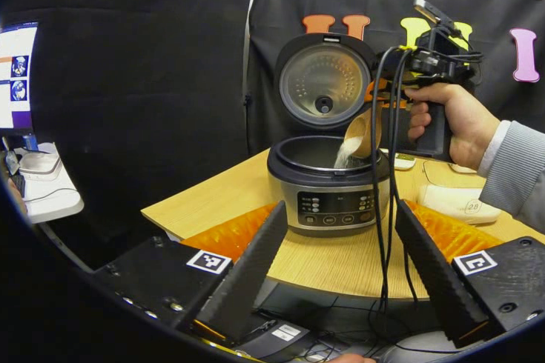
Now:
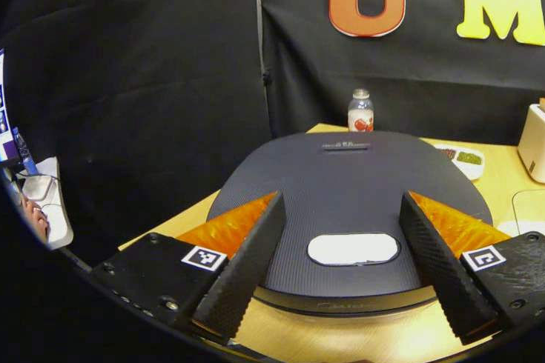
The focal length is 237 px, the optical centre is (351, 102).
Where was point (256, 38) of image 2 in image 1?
[242, 65]
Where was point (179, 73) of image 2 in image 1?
[179, 85]
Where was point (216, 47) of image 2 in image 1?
[211, 67]
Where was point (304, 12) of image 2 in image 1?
[283, 48]
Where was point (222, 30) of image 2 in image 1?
[217, 55]
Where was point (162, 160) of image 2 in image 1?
[154, 157]
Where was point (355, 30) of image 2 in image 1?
hidden
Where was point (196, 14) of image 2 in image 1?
[199, 38]
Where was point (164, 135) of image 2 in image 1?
[160, 136]
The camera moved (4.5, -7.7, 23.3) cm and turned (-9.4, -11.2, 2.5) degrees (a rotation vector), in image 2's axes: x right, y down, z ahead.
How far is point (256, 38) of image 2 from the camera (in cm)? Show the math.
In image 1: (242, 65)
Lens distortion: too large to triangulate
Estimated depth ≈ 86.6 cm
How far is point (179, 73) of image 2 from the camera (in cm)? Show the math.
In image 1: (179, 85)
Lens distortion: too large to triangulate
Estimated depth ≈ 64.5 cm
